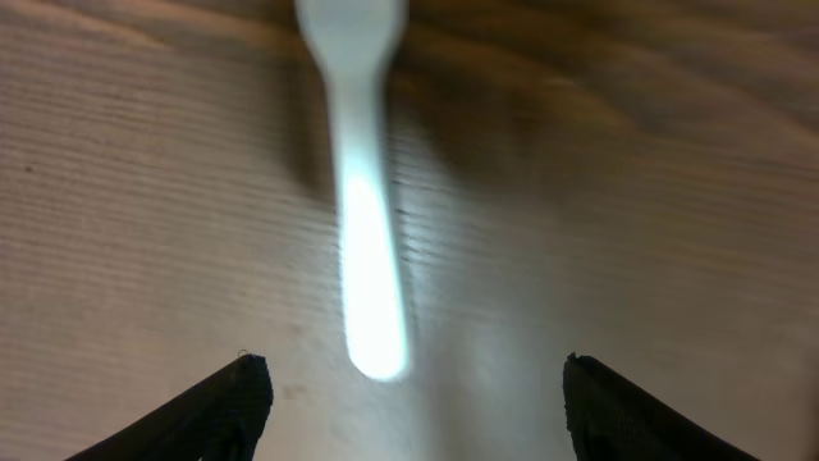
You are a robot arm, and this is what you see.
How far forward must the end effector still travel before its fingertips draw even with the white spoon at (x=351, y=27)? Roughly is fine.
About 2 in.
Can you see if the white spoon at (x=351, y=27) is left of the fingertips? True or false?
True.
